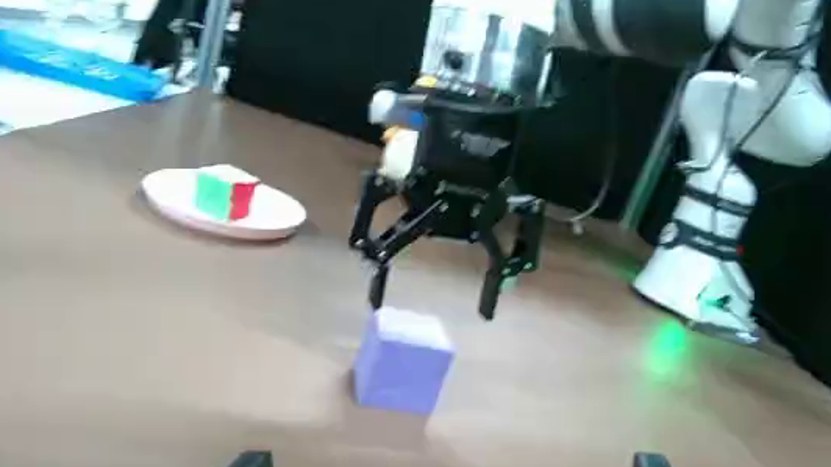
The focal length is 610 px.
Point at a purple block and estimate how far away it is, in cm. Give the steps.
Position in the image: (408, 353)
Edge pixels: (394, 409), (413, 313)
Apparent size = sqrt((413 - 394)**2 + (409 - 313)**2) = 98 px
Physical size ~ 7.6 cm
Depth = focal length * physical size / apparent size = 610 * 7.6 / 98 = 47.3 cm
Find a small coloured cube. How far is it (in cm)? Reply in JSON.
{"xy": [224, 192], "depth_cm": 69.1}
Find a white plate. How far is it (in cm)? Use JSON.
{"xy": [275, 217], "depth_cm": 75.3}
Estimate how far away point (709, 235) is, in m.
0.977
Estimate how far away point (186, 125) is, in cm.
108.5
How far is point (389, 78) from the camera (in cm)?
150.1
